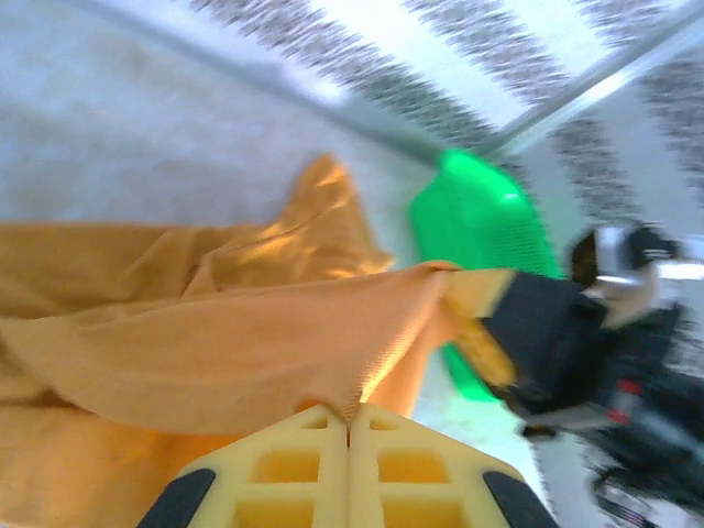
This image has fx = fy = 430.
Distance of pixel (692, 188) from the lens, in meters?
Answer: 0.581 m.
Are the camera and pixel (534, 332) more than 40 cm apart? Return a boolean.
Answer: False
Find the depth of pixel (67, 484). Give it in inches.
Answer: 9.9 in.
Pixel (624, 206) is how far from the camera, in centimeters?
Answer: 64.1 cm.
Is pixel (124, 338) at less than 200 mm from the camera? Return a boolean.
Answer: False
